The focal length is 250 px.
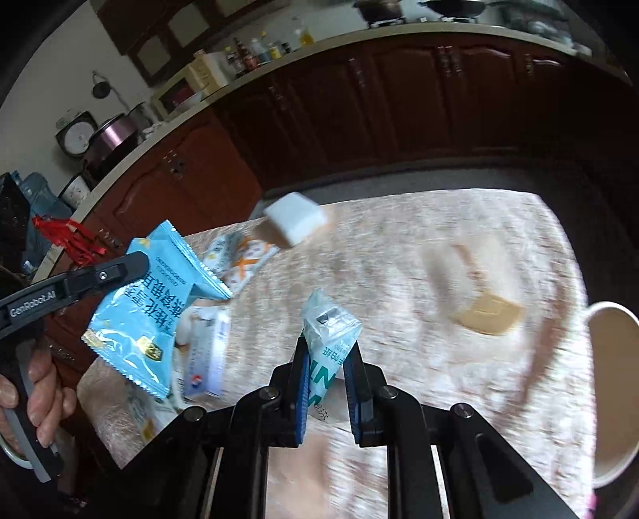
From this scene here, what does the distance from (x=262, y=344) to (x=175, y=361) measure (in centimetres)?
13.9

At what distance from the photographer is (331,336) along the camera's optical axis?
0.095 meters

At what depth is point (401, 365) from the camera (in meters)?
0.194

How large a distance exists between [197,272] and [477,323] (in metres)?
0.233

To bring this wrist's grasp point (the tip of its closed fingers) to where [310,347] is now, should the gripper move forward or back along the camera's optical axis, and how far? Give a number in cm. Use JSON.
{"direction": "back", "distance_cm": 3.0}

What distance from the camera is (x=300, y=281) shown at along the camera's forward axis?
0.959ft

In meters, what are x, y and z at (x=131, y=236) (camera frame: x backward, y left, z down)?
(-0.697, 0.693, -0.174)

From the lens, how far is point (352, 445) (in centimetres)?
16.5

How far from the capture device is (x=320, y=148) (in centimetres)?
118.0

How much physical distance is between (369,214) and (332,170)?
112.1cm

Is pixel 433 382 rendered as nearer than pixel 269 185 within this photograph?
Yes

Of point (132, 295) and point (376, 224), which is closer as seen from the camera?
point (132, 295)

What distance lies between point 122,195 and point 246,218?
0.755 metres

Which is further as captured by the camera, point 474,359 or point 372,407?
point 474,359

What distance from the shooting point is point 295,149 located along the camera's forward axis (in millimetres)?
1206

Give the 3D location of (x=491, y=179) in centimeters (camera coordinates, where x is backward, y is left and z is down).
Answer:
(-97.1, -87.7, -54.1)

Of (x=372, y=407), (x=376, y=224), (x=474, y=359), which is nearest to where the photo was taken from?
(x=372, y=407)

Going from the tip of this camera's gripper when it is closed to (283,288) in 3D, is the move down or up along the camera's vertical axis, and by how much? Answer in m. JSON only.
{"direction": "up", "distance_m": 0.031}

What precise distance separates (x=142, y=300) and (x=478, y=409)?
25.3cm

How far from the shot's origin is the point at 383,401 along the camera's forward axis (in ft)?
0.236

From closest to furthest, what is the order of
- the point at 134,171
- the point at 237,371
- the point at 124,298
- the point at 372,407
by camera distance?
the point at 372,407 < the point at 124,298 < the point at 237,371 < the point at 134,171

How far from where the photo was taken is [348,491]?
0.142 m

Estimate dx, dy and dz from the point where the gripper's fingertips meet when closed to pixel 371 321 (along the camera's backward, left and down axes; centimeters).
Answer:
(-10.1, -4.7, -0.1)

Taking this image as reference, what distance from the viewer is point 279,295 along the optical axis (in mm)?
292

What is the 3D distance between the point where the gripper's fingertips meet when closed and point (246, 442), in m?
0.078

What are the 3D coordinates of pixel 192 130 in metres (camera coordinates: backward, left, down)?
(-0.915, 0.628, -0.746)

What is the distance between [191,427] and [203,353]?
221mm
